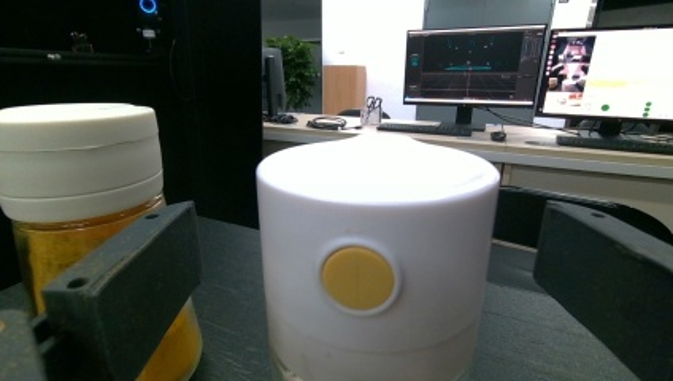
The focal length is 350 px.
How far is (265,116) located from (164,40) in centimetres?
72.3

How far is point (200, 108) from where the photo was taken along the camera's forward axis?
1457 millimetres

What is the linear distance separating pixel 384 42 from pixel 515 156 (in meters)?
3.08

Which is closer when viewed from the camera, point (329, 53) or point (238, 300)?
point (238, 300)

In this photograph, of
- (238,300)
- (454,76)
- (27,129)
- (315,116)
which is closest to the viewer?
(27,129)

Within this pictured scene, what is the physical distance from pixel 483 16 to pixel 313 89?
84.39 inches

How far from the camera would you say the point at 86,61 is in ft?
3.83

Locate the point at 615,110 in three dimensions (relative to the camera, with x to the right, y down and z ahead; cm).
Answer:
(111.4, -32.1, 135.9)

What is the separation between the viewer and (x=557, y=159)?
125.5 centimetres

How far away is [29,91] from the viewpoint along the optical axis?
1.07 metres

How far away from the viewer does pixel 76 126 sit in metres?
0.14

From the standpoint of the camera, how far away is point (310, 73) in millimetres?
4351

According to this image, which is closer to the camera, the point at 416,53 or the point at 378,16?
the point at 416,53

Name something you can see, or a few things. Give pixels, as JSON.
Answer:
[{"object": "white canister", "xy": [373, 270]}]

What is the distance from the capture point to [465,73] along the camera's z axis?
1.61 metres

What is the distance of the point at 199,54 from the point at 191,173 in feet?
1.72

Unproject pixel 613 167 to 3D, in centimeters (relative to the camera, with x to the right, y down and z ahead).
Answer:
(97.1, -8.2, 119.1)

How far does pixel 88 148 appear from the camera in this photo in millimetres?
139
